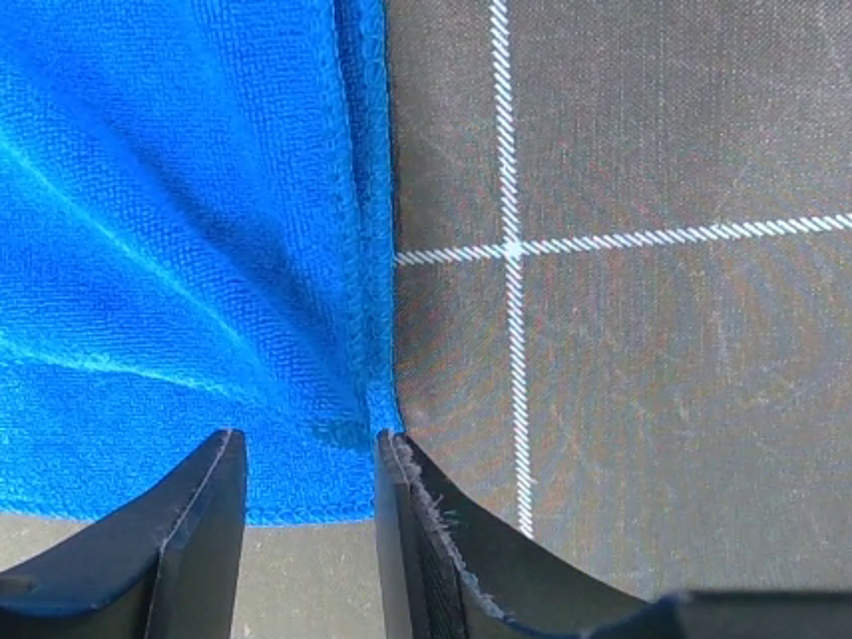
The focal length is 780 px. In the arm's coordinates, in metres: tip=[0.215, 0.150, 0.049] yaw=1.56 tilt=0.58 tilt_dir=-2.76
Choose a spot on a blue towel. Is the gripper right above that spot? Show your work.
Blue towel: at (36, 150)
Spot straight below the gripper: (338, 403)
Error right in the image ~ -0.067 m
Error up in the image ~ 0.053 m
Image right, in the arm's axes = (cos(yaw), sin(yaw)) = (cos(1.56), sin(1.56)) = (0.011, 1.000)
Image up, in the arm's axes = (-sin(yaw), cos(yaw)) = (-1.000, 0.011)
Move = error right * image right + error up * image up = -0.067 * (0.011, 1.000) + 0.053 * (-1.000, 0.011) = (-0.054, -0.066) m
Goal = tip + move = (0.215, 0.150) + (-0.054, -0.066) = (0.161, 0.084) m
Length of the move = sqrt((-0.054)**2 + (-0.066)**2) = 0.085 m
Lined up (within 0.02 m)? 0.085 >= 0.02, so no
